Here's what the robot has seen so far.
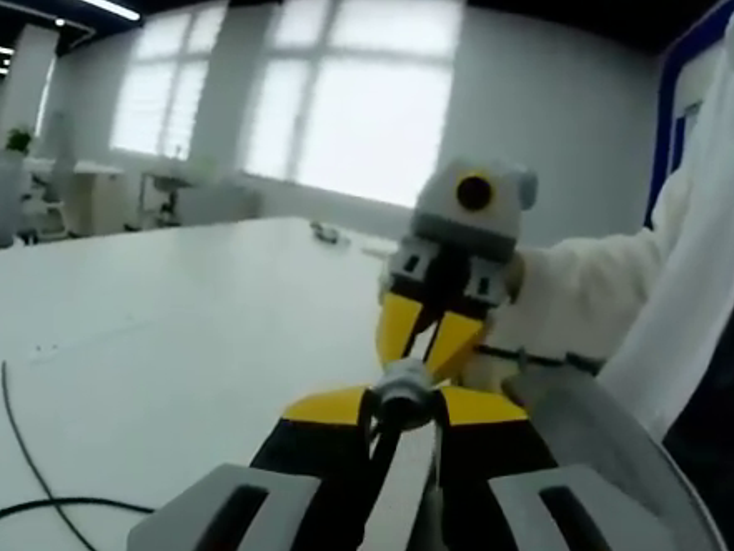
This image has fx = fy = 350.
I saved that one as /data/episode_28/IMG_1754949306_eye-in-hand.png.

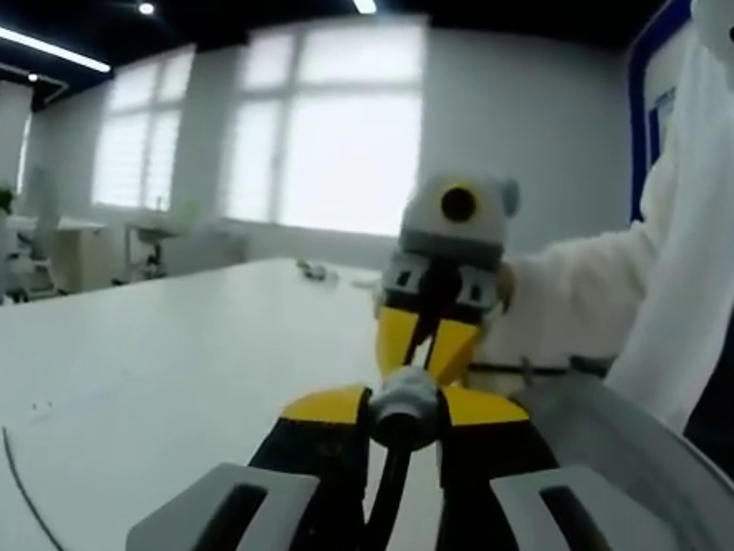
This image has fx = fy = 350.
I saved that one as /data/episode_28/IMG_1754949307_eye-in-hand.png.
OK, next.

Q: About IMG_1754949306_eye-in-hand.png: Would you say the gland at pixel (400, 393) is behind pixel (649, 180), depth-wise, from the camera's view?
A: No
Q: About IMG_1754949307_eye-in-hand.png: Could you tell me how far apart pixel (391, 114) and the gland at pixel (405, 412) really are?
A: distance from pixel (391, 114) to the gland at pixel (405, 412) is roughly 2.52 metres
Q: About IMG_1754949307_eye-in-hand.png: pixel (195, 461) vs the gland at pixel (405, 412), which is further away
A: Comparing pixel (195, 461) with the gland at pixel (405, 412), the object at greater depth is pixel (195, 461).
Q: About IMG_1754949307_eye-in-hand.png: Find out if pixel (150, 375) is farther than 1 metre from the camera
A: No
